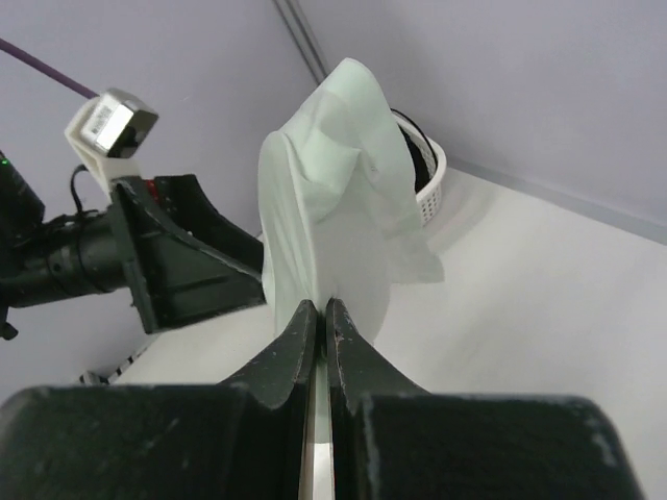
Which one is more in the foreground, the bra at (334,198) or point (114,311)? the bra at (334,198)
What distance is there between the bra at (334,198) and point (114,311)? 75.7 centimeters
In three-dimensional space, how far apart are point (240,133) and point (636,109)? 60.3 centimeters
